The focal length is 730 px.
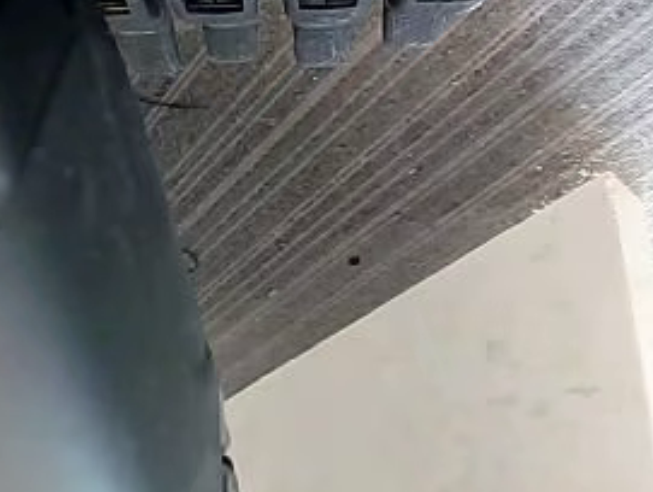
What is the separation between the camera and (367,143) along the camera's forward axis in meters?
0.768

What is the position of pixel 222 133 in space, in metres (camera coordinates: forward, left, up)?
(0.787, 0.115, 0.123)

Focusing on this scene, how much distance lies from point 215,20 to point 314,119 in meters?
0.637

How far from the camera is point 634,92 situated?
2.266ft

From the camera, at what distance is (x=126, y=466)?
6.4 cm

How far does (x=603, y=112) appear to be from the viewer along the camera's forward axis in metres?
0.709

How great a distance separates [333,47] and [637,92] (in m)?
0.629

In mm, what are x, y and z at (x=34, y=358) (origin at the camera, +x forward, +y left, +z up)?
(55, 22, -9)

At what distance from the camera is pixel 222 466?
9.2 cm

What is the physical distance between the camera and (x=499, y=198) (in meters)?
0.773

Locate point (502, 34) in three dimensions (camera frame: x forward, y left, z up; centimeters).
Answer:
(67.1, -16.0, 19.4)

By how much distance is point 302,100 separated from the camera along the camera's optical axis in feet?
2.439

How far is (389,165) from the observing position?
0.784 meters

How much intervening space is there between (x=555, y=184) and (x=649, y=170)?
0.089 m

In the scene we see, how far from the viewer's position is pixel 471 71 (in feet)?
2.295

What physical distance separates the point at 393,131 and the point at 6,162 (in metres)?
0.721
